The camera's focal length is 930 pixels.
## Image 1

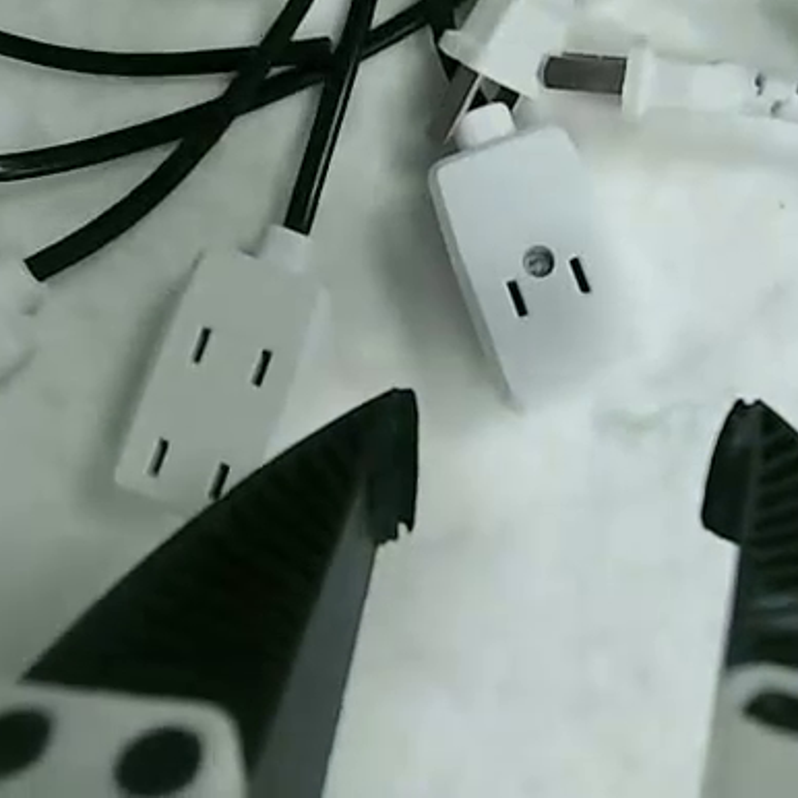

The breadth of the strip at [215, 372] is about 1.0 inches.
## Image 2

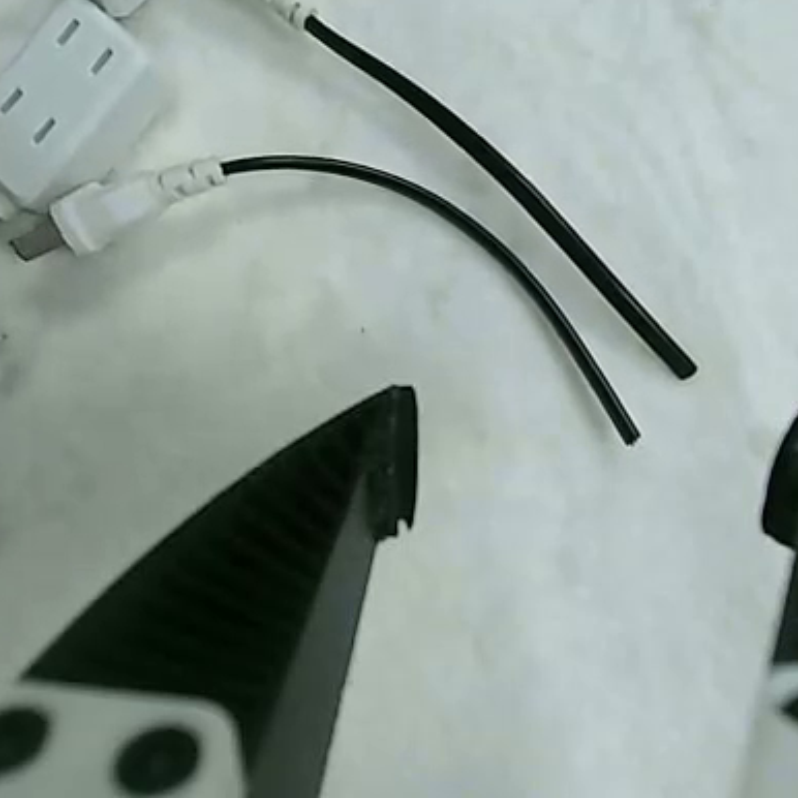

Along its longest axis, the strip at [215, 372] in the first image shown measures 2.2 inches.
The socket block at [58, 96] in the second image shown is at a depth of 8.8 inches.
